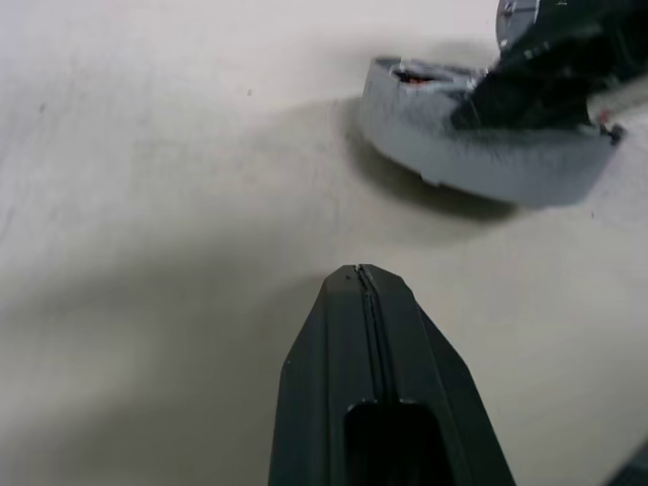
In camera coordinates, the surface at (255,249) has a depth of thirteen centimetres.
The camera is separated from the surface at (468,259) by fifteen centimetres.
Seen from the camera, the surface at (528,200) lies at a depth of fourteen centimetres.
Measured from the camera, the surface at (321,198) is fifteen centimetres away.
